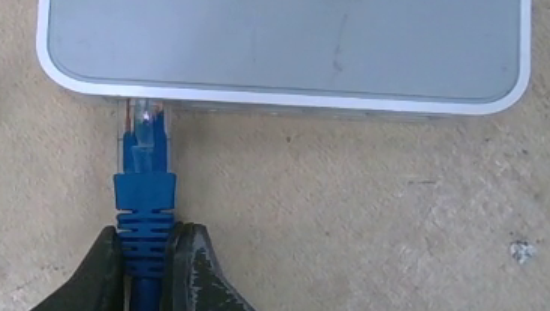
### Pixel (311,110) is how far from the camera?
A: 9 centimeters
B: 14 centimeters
B: 14 centimeters

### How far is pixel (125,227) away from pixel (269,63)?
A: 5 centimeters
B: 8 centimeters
A: 5 centimeters

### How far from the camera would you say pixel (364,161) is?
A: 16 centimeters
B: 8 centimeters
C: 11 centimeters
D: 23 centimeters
A: 16 centimeters

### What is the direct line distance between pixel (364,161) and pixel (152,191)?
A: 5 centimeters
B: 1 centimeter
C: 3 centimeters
A: 5 centimeters

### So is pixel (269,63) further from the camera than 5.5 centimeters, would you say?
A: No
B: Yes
B: Yes

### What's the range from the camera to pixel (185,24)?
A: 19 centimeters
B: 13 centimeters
B: 13 centimeters

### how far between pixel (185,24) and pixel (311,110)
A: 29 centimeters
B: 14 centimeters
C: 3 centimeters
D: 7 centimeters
C: 3 centimeters

